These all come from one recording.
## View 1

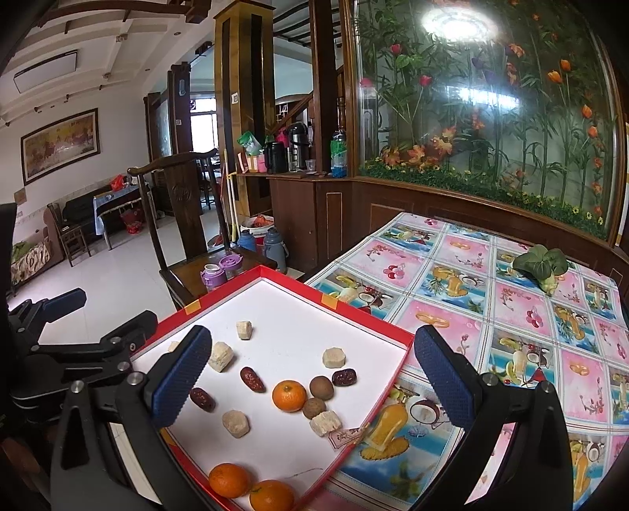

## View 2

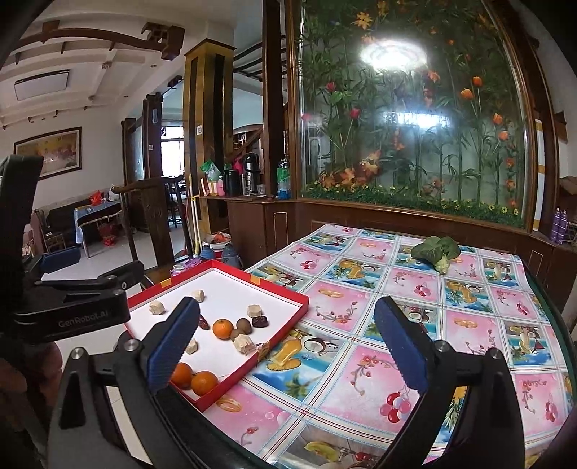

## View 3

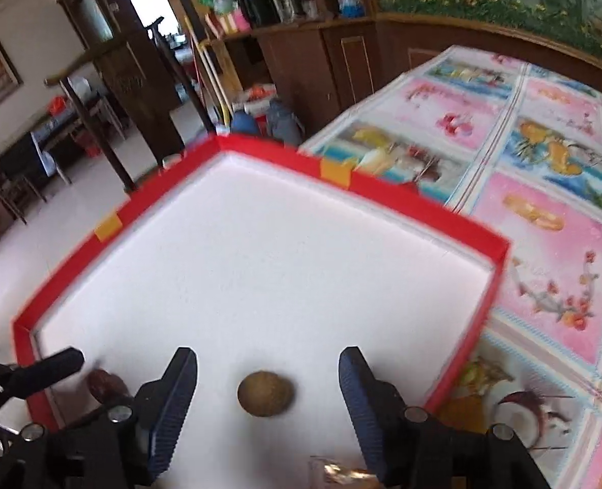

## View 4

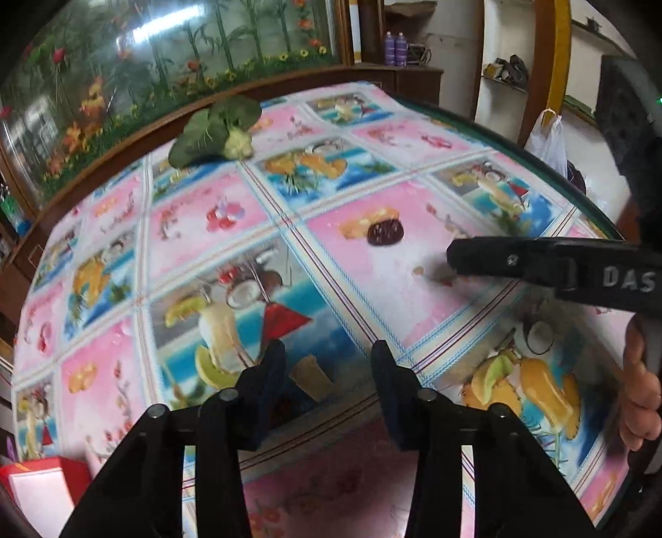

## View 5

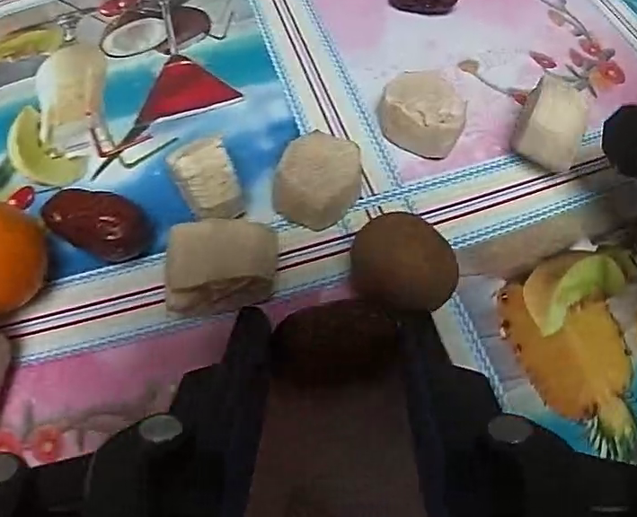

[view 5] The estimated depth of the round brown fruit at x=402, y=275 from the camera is 12 cm.
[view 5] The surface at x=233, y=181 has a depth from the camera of 13 cm.
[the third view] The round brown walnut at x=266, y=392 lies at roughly 12 cm from the camera.
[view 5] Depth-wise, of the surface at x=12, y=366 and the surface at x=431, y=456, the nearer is the surface at x=431, y=456.
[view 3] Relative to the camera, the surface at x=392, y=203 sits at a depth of 19 cm.
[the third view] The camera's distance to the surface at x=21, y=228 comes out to 247 cm.
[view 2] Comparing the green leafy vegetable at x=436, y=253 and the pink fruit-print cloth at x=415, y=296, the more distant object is the green leafy vegetable.
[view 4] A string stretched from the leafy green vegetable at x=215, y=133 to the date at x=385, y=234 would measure 26 cm.
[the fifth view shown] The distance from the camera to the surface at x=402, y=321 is 12 cm.
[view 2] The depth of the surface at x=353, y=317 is 36 cm.
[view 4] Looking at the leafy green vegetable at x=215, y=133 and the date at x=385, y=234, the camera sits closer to the date.
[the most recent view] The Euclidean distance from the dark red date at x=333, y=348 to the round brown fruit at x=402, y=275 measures 2 cm.
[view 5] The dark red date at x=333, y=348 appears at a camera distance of 12 cm.
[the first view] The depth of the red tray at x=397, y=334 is 27 cm.
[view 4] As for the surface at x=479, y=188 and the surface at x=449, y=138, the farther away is the surface at x=449, y=138.
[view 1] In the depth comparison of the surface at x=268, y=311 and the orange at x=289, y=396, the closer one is the orange at x=289, y=396.
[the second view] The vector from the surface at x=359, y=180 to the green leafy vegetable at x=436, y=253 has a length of 105 cm.
